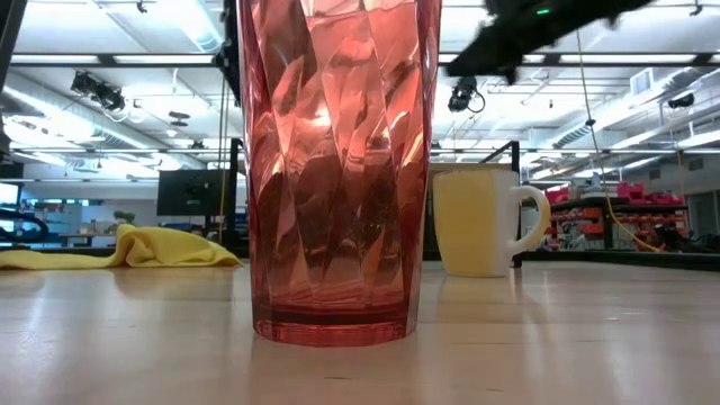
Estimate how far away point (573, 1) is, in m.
0.44
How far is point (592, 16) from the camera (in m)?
0.45
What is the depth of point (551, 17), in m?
0.45
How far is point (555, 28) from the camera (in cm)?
45.3
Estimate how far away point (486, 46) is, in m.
0.49
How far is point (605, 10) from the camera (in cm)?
45.0
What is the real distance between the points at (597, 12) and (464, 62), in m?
0.16
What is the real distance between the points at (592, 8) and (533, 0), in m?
0.07
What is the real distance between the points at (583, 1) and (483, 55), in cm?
12.4
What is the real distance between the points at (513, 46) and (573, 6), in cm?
8.4
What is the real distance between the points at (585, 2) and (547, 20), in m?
0.04
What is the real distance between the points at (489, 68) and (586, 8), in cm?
12.5
